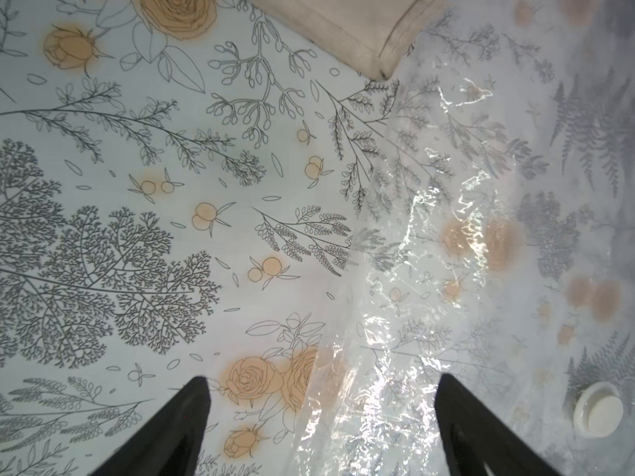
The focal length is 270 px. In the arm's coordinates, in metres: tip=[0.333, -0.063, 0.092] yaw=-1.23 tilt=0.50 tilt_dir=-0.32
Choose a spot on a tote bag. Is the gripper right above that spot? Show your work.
Tote bag: at (346, 28)
Where the gripper would land: (279, 313)
Gap right in the picture ≈ 0.038 m
Gap up in the picture ≈ 0.156 m
Picture right, in the arm's axes = (cos(yaw), sin(yaw)) = (cos(-1.23), sin(-1.23)) = (0.334, -0.942)
Picture up, in the arm's axes = (-sin(yaw), cos(yaw)) = (0.942, 0.334)
Move = gap right · picture right + gap up · picture up = 0.038 · (0.334, -0.942) + 0.156 · (0.942, 0.334) = (0.160, 0.016) m
Target = tip + move = (0.333, -0.063) + (0.160, 0.016) = (0.493, -0.047) m
Distance to move = √(0.160² + 0.016²) = 0.161 m
Lined up (within 0.02 m)? 0.161 ≥ 0.02, so no
